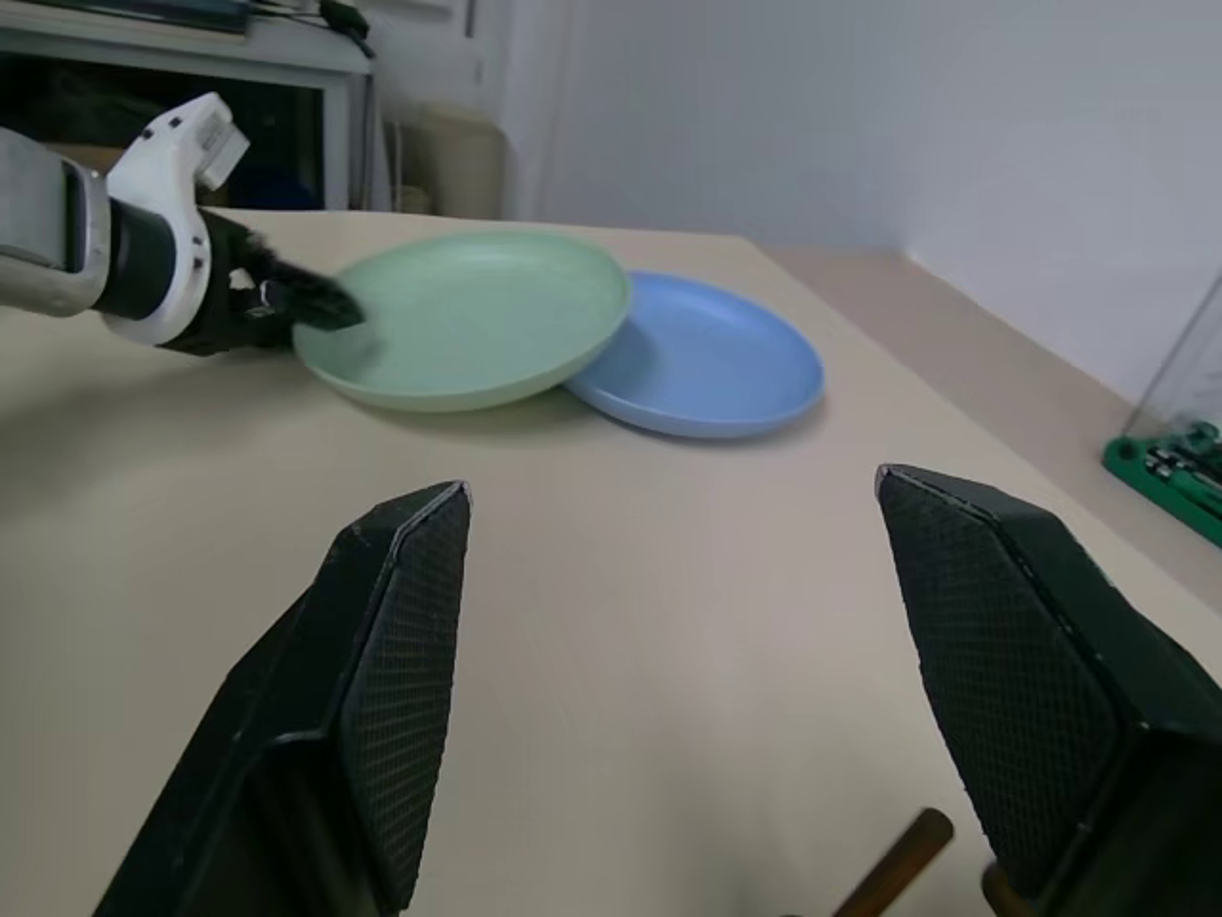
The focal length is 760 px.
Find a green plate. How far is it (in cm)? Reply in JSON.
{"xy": [485, 319], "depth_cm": 47.8}
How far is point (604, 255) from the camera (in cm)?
48.0
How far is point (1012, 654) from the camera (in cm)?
7.0
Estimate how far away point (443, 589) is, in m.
0.09
